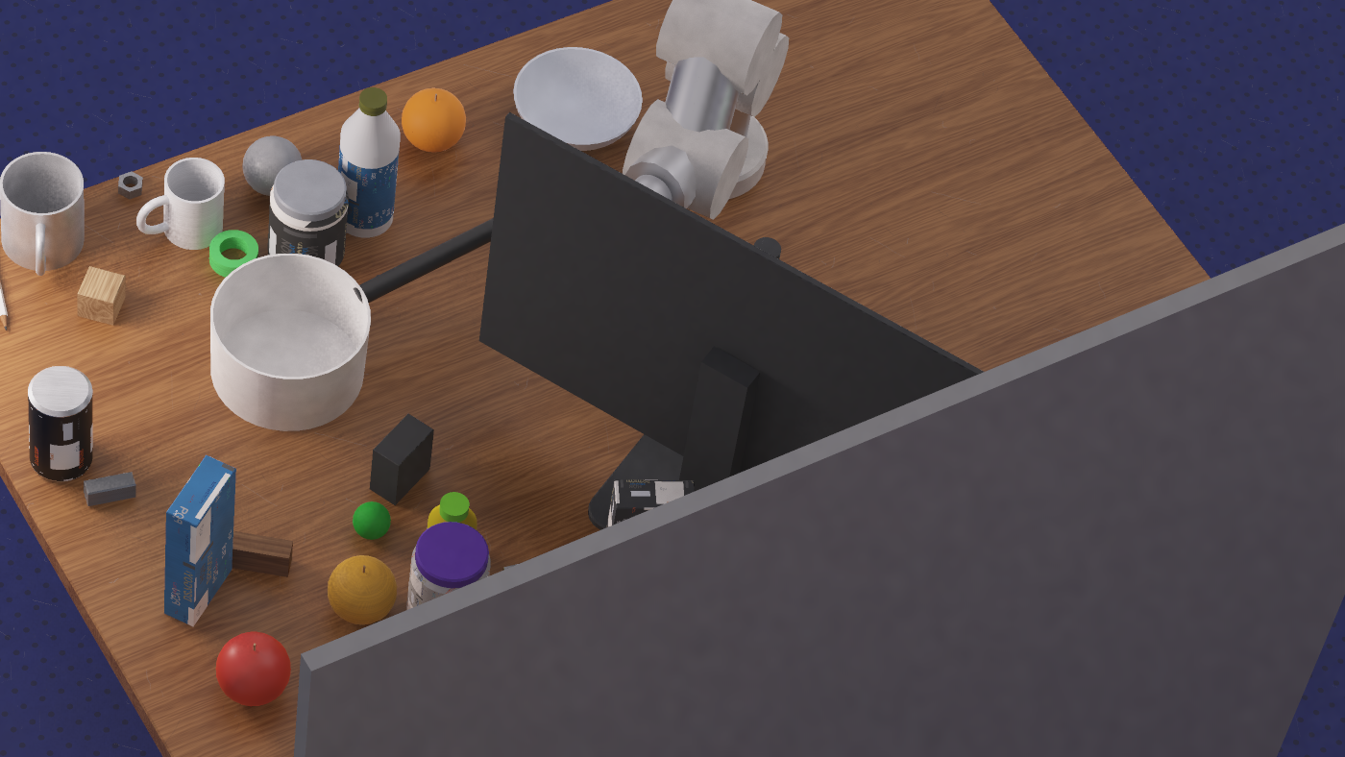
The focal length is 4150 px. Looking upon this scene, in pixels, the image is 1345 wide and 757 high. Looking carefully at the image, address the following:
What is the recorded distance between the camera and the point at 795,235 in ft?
15.307

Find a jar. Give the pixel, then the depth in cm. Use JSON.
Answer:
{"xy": [308, 211], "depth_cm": 446.2}

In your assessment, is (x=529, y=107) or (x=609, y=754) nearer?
(x=609, y=754)

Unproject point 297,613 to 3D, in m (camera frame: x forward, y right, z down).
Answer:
(4.284, -0.388, 0.243)

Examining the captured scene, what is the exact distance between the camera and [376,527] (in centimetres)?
432.3

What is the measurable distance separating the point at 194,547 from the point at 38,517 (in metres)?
0.253

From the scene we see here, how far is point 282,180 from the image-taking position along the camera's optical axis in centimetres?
448.5

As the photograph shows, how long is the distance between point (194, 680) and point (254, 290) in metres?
0.477

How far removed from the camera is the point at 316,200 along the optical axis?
4473mm

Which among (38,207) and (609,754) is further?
(38,207)

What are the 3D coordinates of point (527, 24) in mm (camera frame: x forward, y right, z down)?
(5674, -198, -484)

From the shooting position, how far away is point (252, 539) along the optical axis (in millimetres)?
4292

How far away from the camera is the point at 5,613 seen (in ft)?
16.413

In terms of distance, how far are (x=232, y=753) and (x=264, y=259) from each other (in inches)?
22.53

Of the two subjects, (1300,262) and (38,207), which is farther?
(38,207)

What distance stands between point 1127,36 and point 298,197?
1694mm

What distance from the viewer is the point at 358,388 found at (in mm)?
4452

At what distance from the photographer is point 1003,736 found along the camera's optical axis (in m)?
4.496
